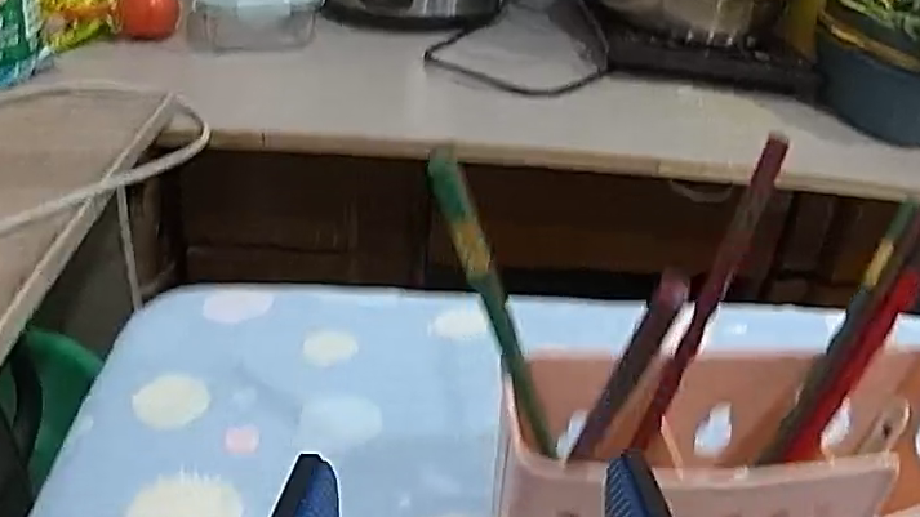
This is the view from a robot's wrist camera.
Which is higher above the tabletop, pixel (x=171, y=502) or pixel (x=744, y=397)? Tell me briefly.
It's pixel (x=744, y=397).
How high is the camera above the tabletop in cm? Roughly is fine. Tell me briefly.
The camera is at 32 cm.
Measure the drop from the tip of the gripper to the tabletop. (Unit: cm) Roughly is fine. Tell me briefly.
The tips are 22 cm up.
